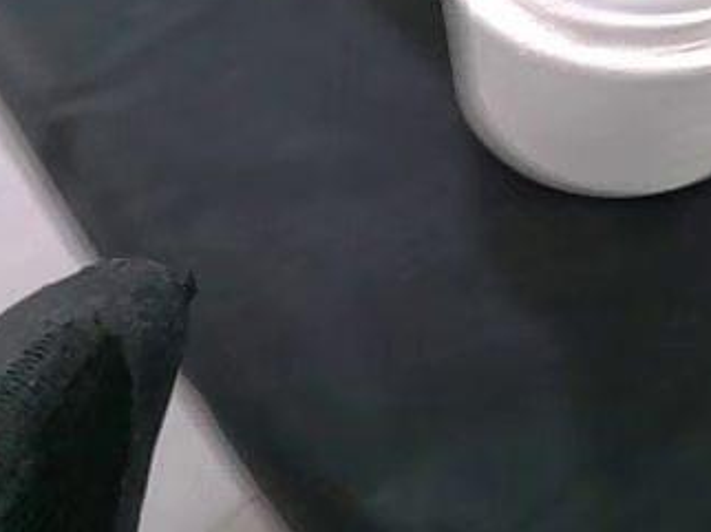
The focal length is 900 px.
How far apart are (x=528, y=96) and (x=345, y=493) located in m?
0.08

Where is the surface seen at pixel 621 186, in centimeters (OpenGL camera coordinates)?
(5.0, 1.5, -16.7)

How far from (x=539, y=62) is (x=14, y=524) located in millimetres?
103

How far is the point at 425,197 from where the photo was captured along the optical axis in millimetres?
188

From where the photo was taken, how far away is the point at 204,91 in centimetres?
21.2

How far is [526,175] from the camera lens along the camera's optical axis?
0.600 ft

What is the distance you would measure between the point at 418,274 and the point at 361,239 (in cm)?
1.5

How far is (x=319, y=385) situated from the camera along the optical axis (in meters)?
0.18

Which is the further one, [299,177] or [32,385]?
[299,177]

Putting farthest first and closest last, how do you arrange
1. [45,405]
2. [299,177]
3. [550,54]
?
[299,177]
[550,54]
[45,405]

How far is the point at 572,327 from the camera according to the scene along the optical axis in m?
0.17

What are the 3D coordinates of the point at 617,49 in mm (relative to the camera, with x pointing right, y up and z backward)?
(40, 33, -133)

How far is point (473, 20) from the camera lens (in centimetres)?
14.4

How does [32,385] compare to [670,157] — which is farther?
[670,157]

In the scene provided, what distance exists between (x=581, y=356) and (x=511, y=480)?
0.085 feet

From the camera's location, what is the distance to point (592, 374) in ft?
0.54

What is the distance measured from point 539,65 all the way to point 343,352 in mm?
70

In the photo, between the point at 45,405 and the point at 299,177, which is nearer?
the point at 45,405

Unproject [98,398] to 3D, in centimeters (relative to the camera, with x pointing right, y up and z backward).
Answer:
(-2.2, -1.1, -8.0)

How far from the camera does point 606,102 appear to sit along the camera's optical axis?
14.1 cm

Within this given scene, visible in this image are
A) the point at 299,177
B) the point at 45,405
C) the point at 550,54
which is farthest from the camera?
the point at 299,177

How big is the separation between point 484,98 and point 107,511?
0.11 m

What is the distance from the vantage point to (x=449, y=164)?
0.19 metres
